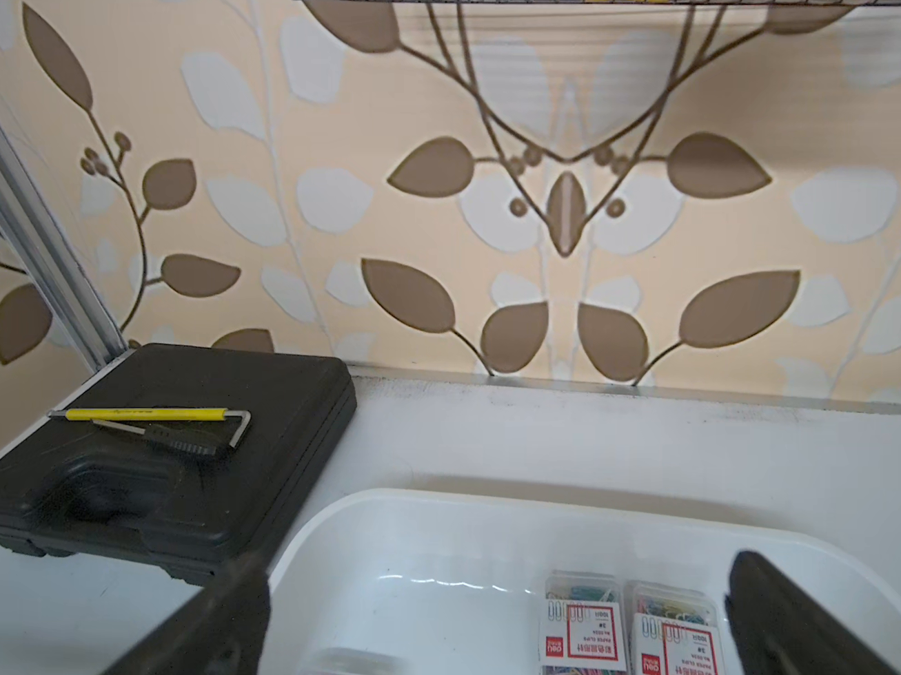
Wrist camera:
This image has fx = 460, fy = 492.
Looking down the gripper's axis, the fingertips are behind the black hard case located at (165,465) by 21.2 centimeters.
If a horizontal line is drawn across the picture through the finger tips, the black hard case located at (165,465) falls above it.
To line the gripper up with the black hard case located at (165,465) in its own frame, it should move 26.0 centimeters to the left and 16.9 centimeters down.
